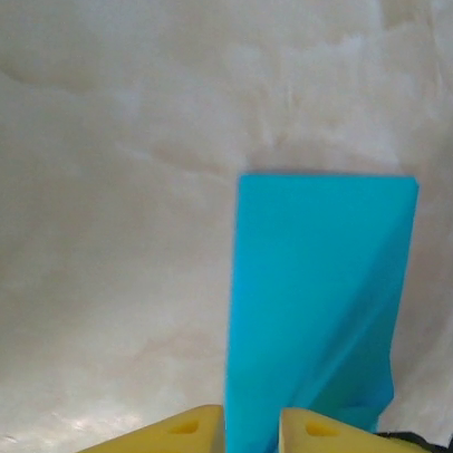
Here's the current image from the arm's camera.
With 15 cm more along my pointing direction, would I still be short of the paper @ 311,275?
no
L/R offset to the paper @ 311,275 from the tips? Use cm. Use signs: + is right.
2.1
